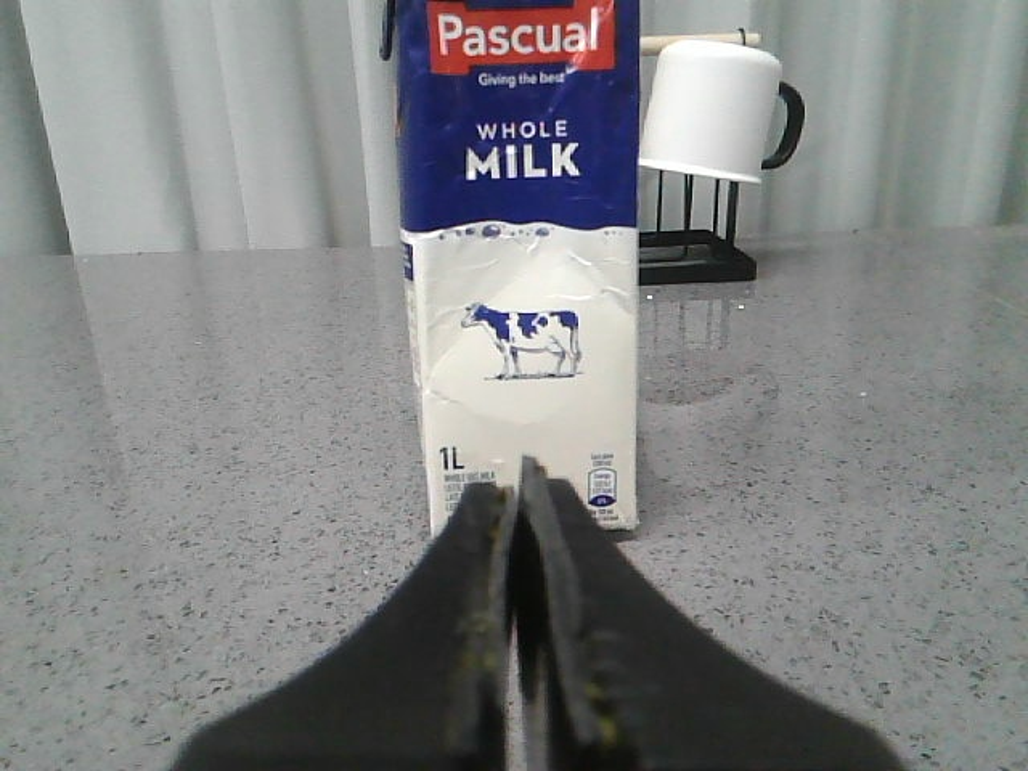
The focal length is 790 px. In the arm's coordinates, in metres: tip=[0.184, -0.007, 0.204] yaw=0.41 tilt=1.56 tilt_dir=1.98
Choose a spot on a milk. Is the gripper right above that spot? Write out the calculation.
Milk: at (519, 89)
Where the gripper would land: below the picture
Gap right in the picture ≈ 0.005 m
Gap up in the picture ≈ 0.154 m
Picture right, in the arm's axes = (cos(yaw), sin(yaw)) = (cos(0.41), sin(0.41)) = (0.917, 0.399)
Picture up, in the arm's axes = (-sin(yaw), cos(yaw)) = (-0.399, 0.917)
Move = gap right × picture right + gap up × picture up = 0.005 × (0.917, 0.399) + 0.154 × (-0.399, 0.917) = (-0.057, 0.143) m
New position = tip + move = (0.184, -0.007) + (-0.057, 0.143) = (0.127, 0.136) m
Distance to move = √((-0.057)² + 0.143²) = 0.154 m
Lined up (within 0.02 m)? 0.154 ≥ 0.02, so no
